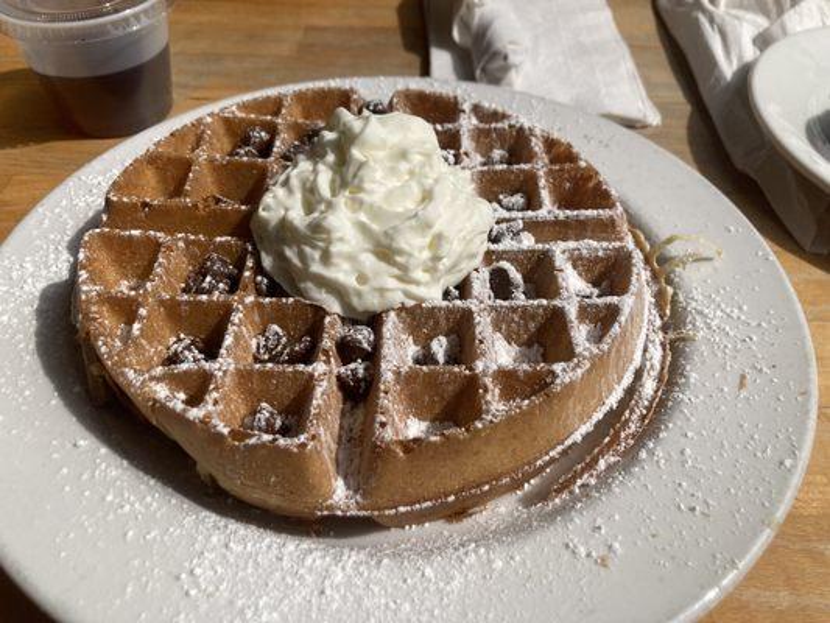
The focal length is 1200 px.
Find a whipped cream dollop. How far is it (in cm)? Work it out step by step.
Location: (372, 218)
Endpoints: (254, 237), (488, 203)
Size in pixels = sqrt((488 - 254)^2 + (237 - 203)^2) = 236 px
Actual size: about 7.4 cm
Distance = focal length * actual size / size in pixels = 1200 * 7.4 / 236 = 37.6 cm
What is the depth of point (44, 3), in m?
0.49
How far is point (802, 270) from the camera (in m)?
0.47
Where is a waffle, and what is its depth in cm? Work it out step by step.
Location: (421, 363)
Endpoints: (75, 302), (664, 335)
Size in pixels = sqrt((664 - 75)^2 + (335 - 302)^2) = 590 px
Actual size: about 18.2 cm
Distance = focal length * actual size / size in pixels = 1200 * 18.2 / 590 = 37.0 cm
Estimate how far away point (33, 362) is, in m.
0.38
